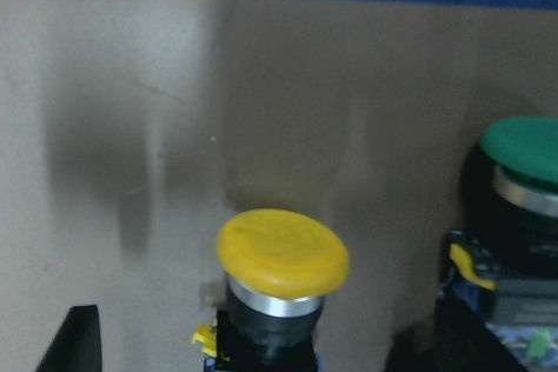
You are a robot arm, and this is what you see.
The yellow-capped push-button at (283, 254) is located 2.1 cm from the end effector's fingertips.
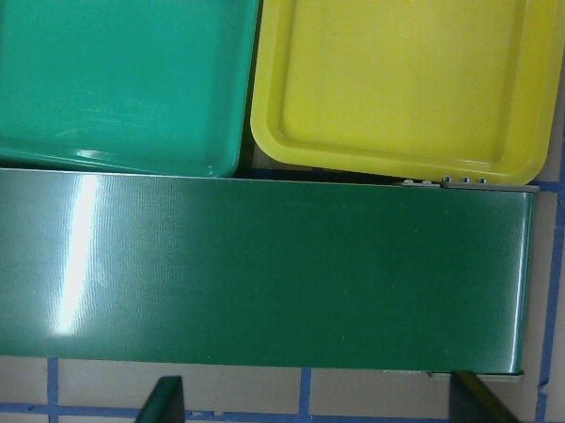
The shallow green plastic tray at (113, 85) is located 34.5 cm from the end effector's fingertips.
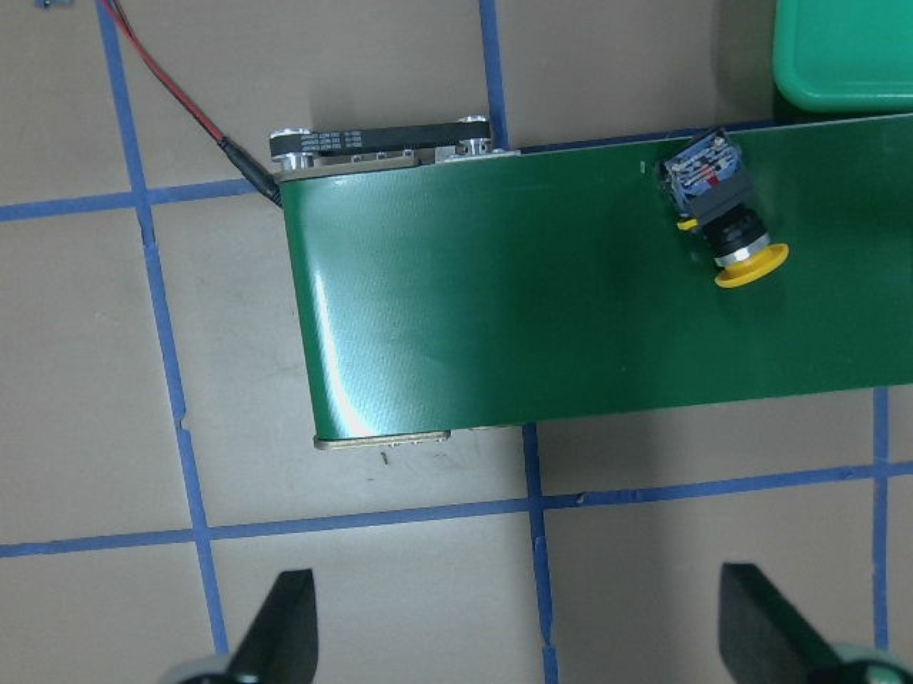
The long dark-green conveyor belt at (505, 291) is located 22.6 cm from the end effector's fingertips.
